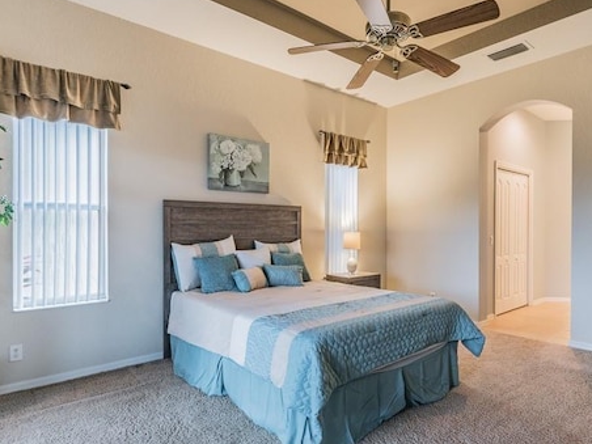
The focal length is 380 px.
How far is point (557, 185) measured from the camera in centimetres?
643

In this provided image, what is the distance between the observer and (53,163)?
3.13 metres

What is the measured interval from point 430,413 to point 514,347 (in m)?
1.93

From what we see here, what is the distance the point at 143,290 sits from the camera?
354 cm

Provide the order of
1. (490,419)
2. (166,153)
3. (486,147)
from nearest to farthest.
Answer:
1. (490,419)
2. (166,153)
3. (486,147)

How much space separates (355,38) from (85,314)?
382cm

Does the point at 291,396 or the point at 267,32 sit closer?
the point at 291,396

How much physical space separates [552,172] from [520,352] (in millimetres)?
4116

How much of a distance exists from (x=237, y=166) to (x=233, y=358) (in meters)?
2.21

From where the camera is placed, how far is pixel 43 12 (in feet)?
10.2

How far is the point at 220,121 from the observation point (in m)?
4.09

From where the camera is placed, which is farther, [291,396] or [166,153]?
[166,153]

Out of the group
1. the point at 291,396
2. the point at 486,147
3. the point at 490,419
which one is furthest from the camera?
the point at 486,147

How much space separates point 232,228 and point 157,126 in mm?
1234

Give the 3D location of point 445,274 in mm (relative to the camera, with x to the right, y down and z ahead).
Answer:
(2017, 707, 5044)

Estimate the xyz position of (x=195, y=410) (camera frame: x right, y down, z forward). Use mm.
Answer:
(-689, 1301, 2594)

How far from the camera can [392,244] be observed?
5724 millimetres

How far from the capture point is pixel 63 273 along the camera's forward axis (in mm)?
3158

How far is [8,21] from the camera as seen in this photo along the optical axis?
2.96 m

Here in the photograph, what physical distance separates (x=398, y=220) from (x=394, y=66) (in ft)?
7.03

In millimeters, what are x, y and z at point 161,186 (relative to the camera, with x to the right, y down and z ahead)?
(-1282, -335, 3679)

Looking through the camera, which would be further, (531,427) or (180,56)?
(180,56)

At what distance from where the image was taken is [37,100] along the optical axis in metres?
2.97
